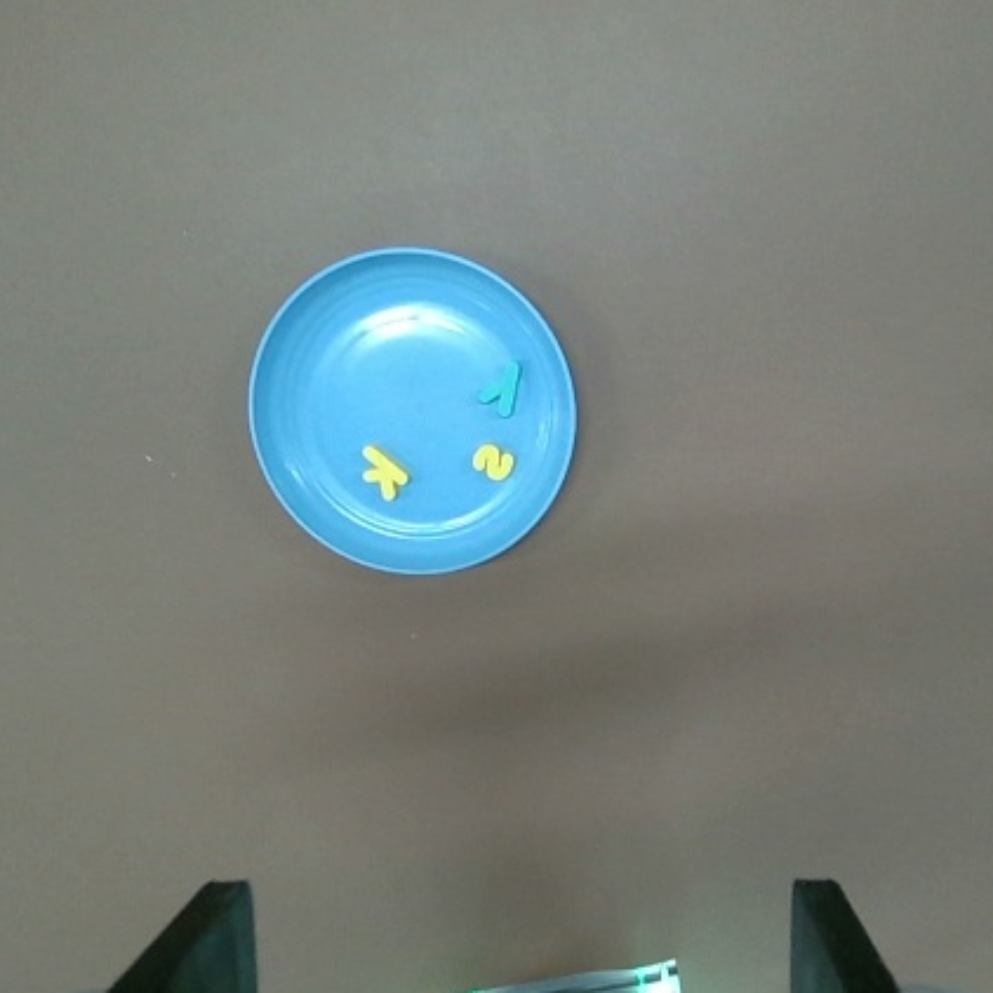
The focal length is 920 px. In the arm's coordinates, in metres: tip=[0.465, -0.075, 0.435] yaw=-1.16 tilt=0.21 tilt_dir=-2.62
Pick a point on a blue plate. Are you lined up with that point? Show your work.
Blue plate: pixel (412, 380)
Going straight down, the gripper lands at: (549, 462)
Error right in the image ≈ -0.084 m
Error up in the image ≈ 0.051 m
Image right, in the arm's axes = (cos(yaw), sin(yaw)) = (cos(-1.16), sin(-1.16)) = (0.399, -0.917)
Image up, in the arm's axes = (-sin(yaw), cos(yaw)) = (0.917, 0.399)
Move = error right · image right + error up · image up = -0.084 · (0.399, -0.917) + 0.051 · (0.917, 0.399) = (0.013, 0.097) m
Goal = tip + move = (0.465, -0.075) + (0.013, 0.097) = (0.478, 0.022) m
Distance to move = √(0.013² + 0.097²) = 0.098 m
Lined up (within 0.02 m)? 0.098 ≥ 0.02, so no
